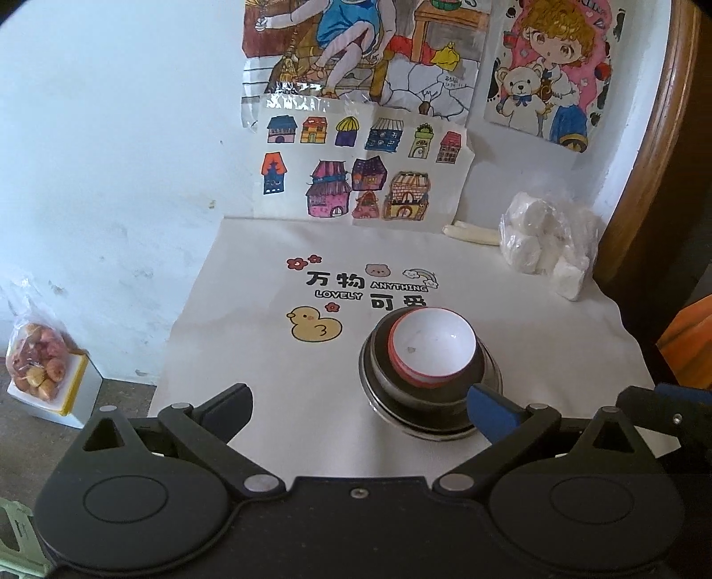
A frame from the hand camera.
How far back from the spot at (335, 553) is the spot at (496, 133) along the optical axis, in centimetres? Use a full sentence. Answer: The distance from the camera to the spot at (496, 133) minus the distance to the spot at (335, 553) comes out to 45.7cm.
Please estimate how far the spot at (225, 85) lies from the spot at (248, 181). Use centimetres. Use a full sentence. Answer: The direct distance between the spot at (225, 85) and the spot at (248, 181) works out to 18.2cm.
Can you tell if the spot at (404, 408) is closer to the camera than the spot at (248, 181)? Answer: yes
